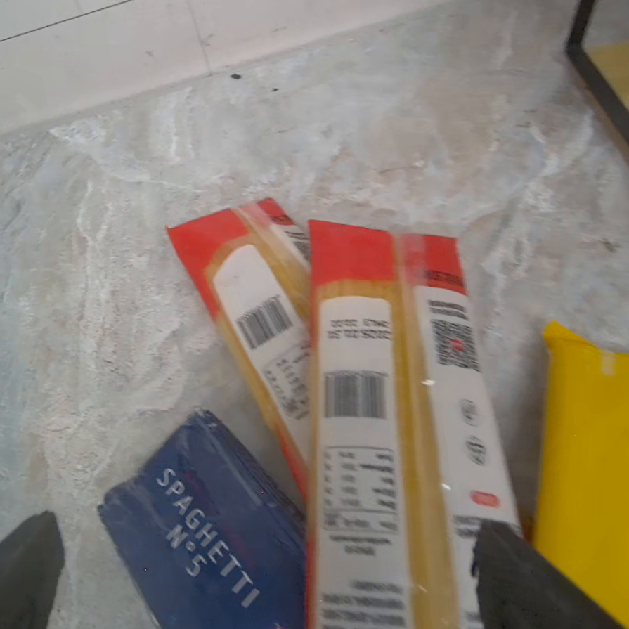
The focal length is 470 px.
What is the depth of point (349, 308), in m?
0.241
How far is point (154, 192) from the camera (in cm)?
38.5
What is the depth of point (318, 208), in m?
0.343
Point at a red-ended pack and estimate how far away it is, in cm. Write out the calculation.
Location: (353, 402)
Opposite edges: (314, 441), (499, 441)
Apparent size = 499 - 314 = 185 px
Actual size ≈ 8.0 cm
Depth = focal length * actual size / apparent size = 470 * 8.0 / 185 = 20.3 cm
